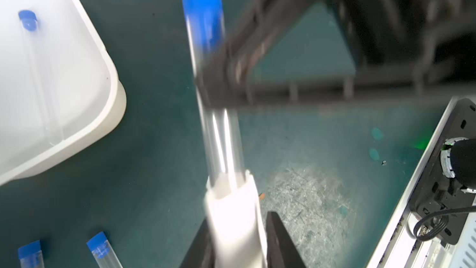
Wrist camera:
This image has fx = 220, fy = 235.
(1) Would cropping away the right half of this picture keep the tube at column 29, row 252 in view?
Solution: Yes
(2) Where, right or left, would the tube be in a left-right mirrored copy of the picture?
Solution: Right
